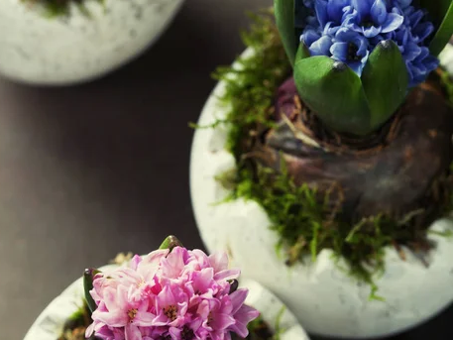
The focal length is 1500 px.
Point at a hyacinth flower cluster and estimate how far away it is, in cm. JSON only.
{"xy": [168, 316], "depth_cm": 40.0}
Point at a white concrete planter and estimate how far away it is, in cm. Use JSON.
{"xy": [71, 301], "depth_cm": 48.7}
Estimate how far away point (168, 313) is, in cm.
40.0
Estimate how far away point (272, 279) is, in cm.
48.8
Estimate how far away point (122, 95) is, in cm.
60.7
